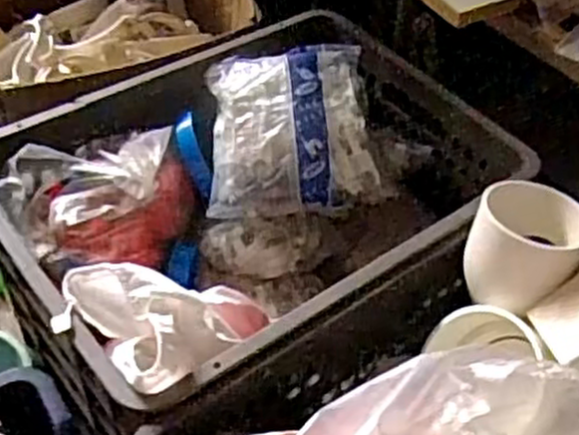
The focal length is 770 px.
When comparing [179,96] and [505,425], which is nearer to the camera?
[505,425]

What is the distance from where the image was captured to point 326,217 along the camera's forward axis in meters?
0.880

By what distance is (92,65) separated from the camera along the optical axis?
98.0 centimetres

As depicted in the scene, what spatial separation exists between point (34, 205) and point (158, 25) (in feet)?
1.168

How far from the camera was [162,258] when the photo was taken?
804 mm

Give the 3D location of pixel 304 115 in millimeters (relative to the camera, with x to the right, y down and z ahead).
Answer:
(16, -107, 808)

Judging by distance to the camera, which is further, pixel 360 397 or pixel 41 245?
pixel 41 245

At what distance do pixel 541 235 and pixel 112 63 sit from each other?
561 millimetres

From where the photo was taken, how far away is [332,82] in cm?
82.4

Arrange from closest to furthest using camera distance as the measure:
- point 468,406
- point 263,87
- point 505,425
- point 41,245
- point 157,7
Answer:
point 468,406 → point 505,425 → point 41,245 → point 263,87 → point 157,7

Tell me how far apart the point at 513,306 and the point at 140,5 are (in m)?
0.665

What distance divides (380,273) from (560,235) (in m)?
0.171

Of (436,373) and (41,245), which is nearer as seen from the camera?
(436,373)

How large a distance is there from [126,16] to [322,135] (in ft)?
1.253

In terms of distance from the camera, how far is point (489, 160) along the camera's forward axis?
83.0 cm

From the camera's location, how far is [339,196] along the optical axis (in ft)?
2.627

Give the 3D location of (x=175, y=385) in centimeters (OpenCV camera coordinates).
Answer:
(-8.6, 12.7, 58.7)

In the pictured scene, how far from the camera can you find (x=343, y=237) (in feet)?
2.894

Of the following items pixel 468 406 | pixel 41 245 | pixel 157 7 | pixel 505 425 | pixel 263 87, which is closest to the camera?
pixel 468 406

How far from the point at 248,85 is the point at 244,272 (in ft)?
0.667

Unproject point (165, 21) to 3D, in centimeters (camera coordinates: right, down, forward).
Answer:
(-16.8, -26.7, 105.3)

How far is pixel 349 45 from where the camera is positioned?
904mm

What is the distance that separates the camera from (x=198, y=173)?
2.789 feet
